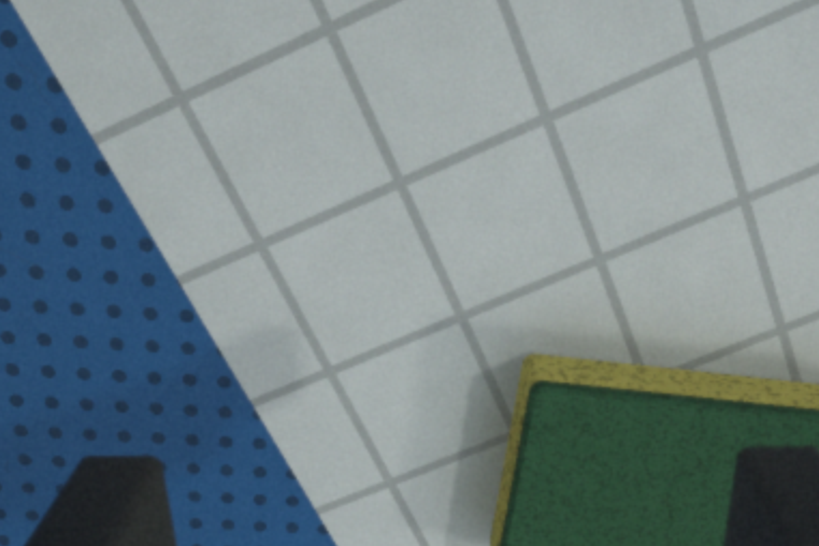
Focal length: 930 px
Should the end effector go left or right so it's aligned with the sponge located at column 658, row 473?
Right.
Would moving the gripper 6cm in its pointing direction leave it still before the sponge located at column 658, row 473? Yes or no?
Yes.
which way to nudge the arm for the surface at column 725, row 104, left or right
Right.
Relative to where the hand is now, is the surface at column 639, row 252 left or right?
Right.
